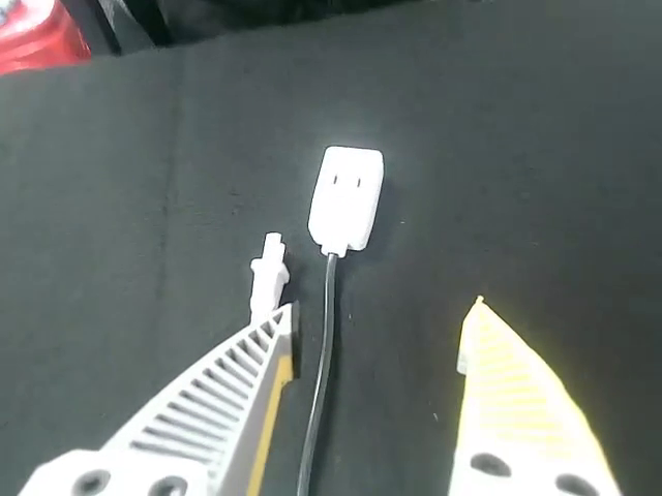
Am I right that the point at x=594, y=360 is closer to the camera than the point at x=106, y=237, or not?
yes
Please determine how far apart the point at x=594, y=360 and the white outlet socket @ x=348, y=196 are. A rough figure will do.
about 13cm
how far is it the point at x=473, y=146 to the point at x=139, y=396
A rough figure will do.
about 21cm
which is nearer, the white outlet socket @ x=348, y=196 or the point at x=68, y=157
the white outlet socket @ x=348, y=196
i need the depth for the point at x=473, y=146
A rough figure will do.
about 26cm
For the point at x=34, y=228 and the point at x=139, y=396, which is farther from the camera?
the point at x=34, y=228
